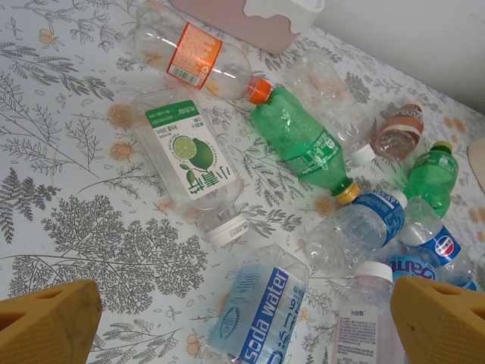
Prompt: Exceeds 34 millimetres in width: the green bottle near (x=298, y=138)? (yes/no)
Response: yes

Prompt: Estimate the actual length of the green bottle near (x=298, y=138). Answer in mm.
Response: about 156 millimetres

